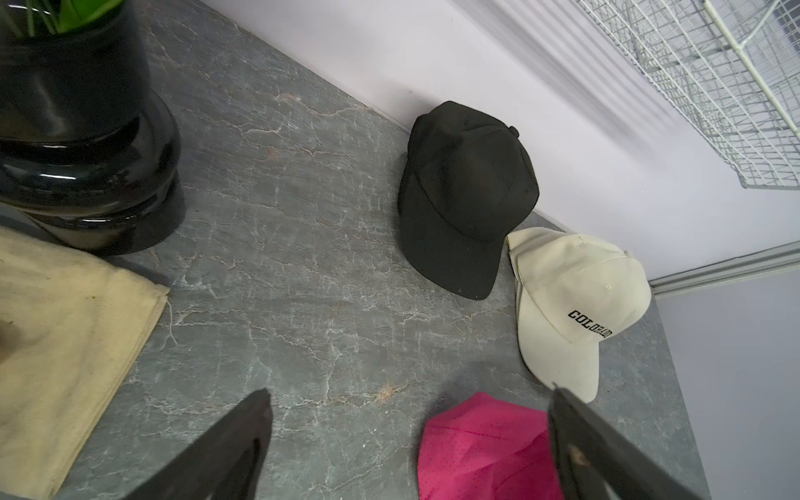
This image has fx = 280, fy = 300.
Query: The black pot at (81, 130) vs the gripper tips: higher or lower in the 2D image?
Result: higher
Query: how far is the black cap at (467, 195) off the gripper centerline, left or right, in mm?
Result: right by 78
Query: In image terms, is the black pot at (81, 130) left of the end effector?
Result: yes
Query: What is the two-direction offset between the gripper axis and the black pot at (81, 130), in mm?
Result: left by 156, then up by 74
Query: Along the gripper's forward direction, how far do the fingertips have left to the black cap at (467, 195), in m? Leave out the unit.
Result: 0.268
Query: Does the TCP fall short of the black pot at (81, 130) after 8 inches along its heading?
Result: no
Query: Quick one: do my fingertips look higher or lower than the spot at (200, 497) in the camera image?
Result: higher
